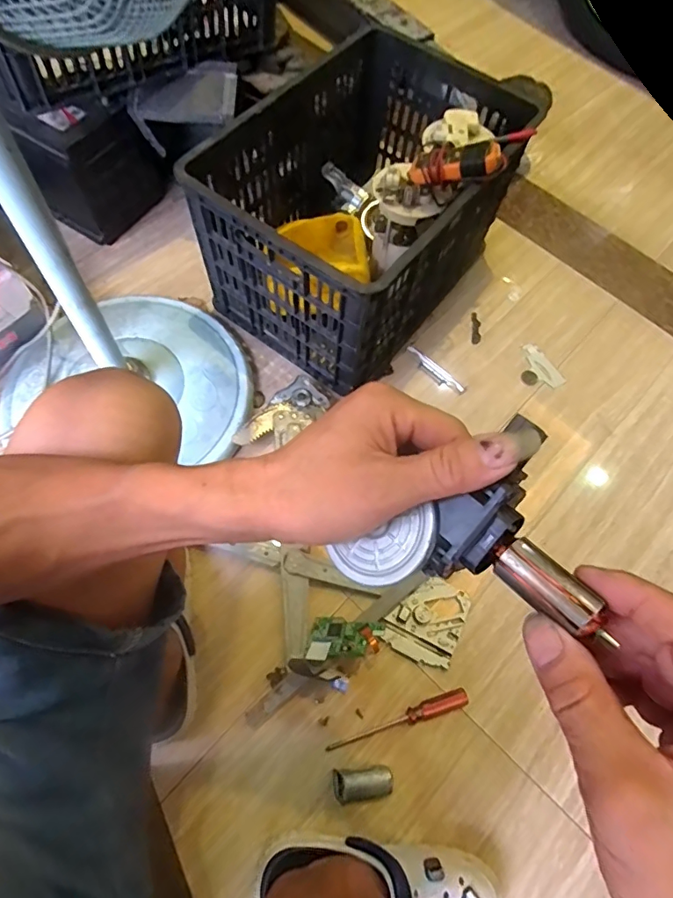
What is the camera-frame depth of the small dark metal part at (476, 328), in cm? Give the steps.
Edges: (475, 312), (476, 345)
Real size across the line of sight ≈ 6.3 cm
Apparent size = √((476 - 475)² + (345 - 312)²) = 33 px
Focal length ≈ 490 px
Distance from the camera = focal length · real size / apparent size = 490 · 6.3 / 33 = 93.5 cm
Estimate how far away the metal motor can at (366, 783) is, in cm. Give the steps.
Edges: (332, 787), (394, 783)
Real size across the line of sight ≈ 7.9 cm
Apparent size = √((394 - 332)² + (787 - 783)²) = 62 px
Distance from the camera = focal length · real size / apparent size = 490 · 7.9 / 62 = 62.4 cm
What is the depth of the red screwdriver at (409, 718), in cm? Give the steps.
Edges: (326, 747), (468, 696)
Real size across the line of sight ≈ 20.3 cm
Apparent size = √((468 - 326)² + (747 - 696)²) = 151 px
Distance from the camera = focal length · real size / apparent size = 490 · 20.3 / 151 = 65.9 cm
